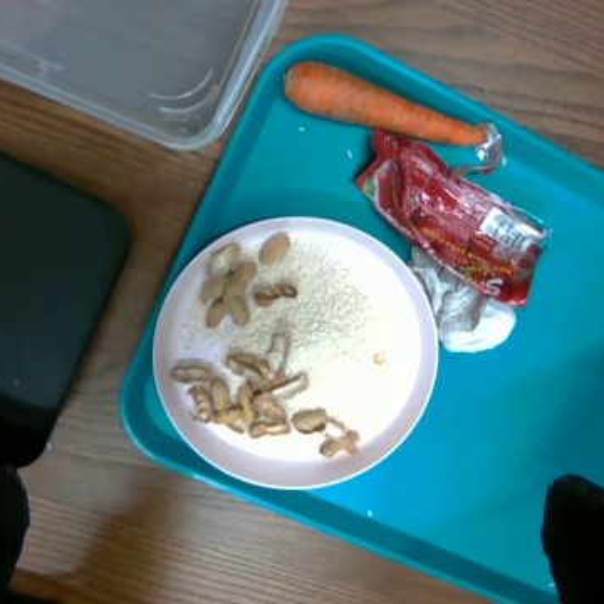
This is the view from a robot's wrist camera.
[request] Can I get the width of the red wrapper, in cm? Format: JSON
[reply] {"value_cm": 5.5}
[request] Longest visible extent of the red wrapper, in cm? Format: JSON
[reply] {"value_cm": 12.2}
